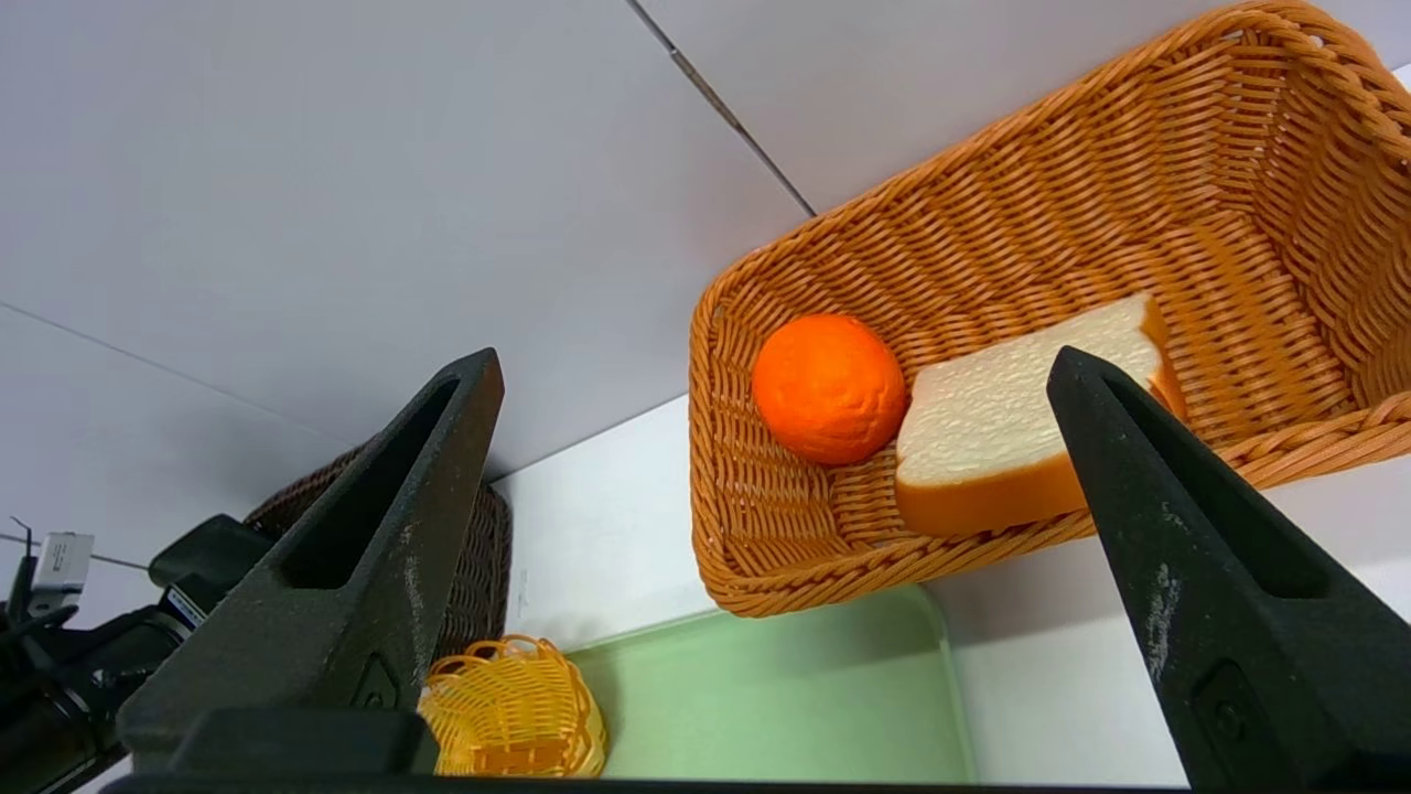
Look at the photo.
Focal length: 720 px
Check this for me: is the orange at (825, 378) narrower than 3.7 inches? Reply YES or NO.
YES

Which way should someone move the bread slice so it appears centred left-to-right in the photo, with the camera unchanged?
left

Considering the location of the bread slice at (987, 478), what displacement along the camera's left/right, up/down and forward/back would the orange at (825, 378) need to reach it?
right: 1.6 inches, down: 1.5 inches, back: 3.8 inches

